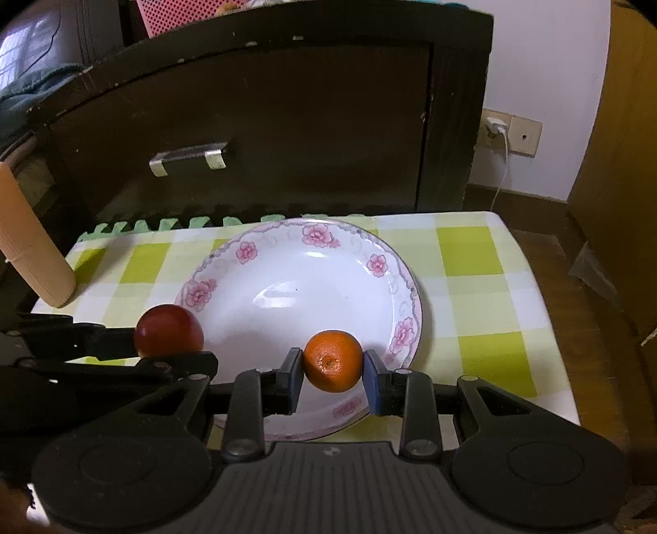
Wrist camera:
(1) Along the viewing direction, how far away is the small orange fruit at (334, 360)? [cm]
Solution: approx. 13.3 cm
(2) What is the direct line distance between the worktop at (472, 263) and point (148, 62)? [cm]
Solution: approx. 35.2 cm
